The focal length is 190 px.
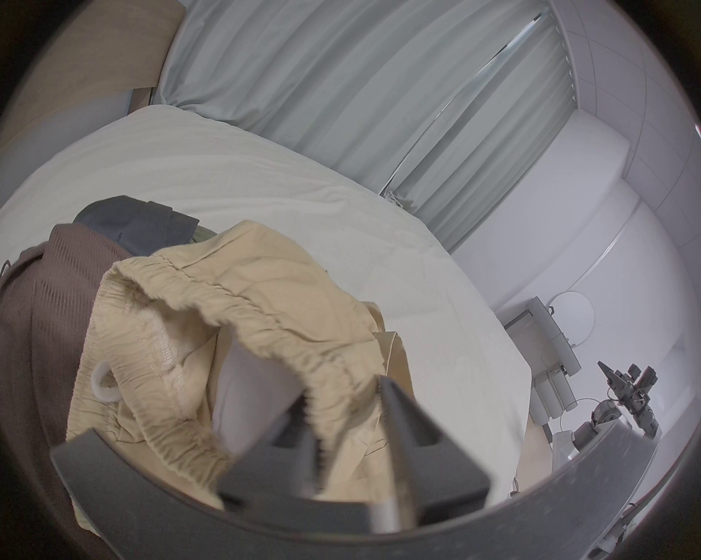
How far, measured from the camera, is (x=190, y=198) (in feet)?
0.760

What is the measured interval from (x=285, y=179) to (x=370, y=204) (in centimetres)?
48.1

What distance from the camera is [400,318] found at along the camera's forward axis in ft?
1.176

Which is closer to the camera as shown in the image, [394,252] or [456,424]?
[456,424]

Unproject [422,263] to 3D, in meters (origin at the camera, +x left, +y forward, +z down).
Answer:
(-0.276, 0.693, -0.063)

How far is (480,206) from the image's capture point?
5.287ft

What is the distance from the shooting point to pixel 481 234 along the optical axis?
1864 mm

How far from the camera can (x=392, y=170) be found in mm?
1149

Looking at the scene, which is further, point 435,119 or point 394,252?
point 435,119

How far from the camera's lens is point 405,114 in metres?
0.847

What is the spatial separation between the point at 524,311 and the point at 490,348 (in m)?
2.077

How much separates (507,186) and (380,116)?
5.267ft

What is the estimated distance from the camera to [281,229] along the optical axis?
0.324 metres

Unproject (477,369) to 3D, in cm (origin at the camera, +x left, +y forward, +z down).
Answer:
(-33.1, 40.7, 23.3)

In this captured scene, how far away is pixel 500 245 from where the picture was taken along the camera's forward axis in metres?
1.747

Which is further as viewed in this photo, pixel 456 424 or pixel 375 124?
pixel 375 124

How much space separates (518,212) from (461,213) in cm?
75.1

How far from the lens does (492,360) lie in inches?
19.63

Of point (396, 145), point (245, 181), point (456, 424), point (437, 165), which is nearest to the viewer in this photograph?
point (456, 424)

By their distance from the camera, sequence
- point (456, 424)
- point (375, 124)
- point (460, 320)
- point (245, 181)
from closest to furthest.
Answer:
point (456, 424) → point (245, 181) → point (460, 320) → point (375, 124)

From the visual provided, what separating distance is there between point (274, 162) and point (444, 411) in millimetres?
807

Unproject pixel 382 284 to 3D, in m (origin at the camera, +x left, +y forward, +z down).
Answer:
(-0.068, 0.402, 0.009)

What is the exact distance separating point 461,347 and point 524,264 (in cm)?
204.6
